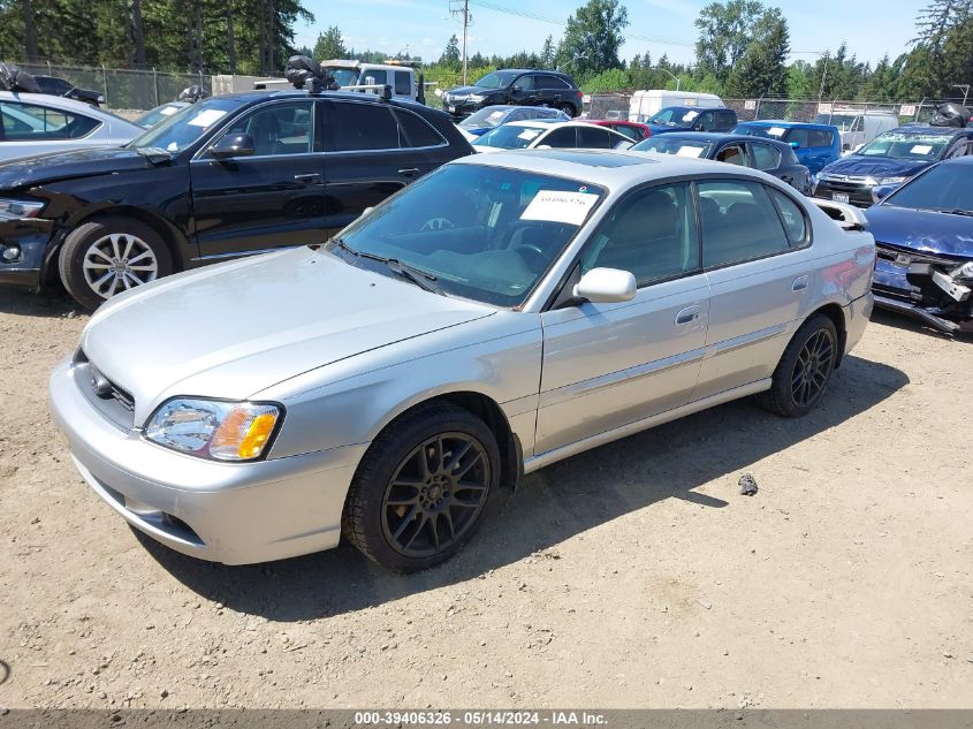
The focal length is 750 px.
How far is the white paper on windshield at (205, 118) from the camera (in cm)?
636.3
